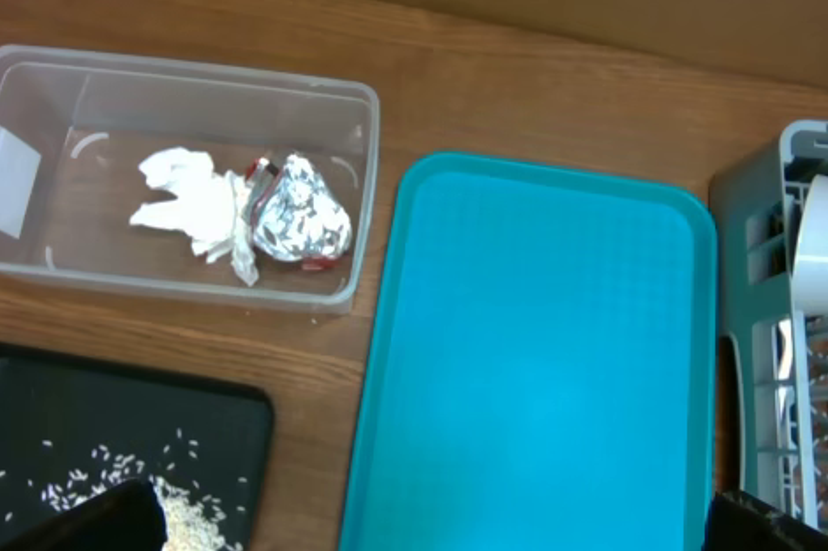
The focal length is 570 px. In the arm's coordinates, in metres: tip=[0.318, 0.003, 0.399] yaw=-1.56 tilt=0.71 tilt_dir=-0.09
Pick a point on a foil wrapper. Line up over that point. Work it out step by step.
Foil wrapper: at (302, 213)
Spot straight below the gripper: (394, 463)
Error right in the image ≈ -0.084 m
Error up in the image ≈ 0.207 m
Image right, in the arm's axes = (cos(yaw), sin(yaw)) = (cos(-1.56), sin(-1.56)) = (0.011, -1.000)
Image up, in the arm's axes = (-sin(yaw), cos(yaw)) = (1.000, 0.011)
Move = error right * image right + error up * image up = -0.084 * (0.011, -1.000) + 0.207 * (1.000, 0.011) = (0.206, 0.086) m
Goal = tip + move = (0.318, 0.003) + (0.206, 0.086) = (0.524, 0.089) m
Length of the move = sqrt(0.206^2 + 0.086^2) = 0.223 m
Lined up before the move (within 0.02 m)? 0.223 >= 0.02, so no
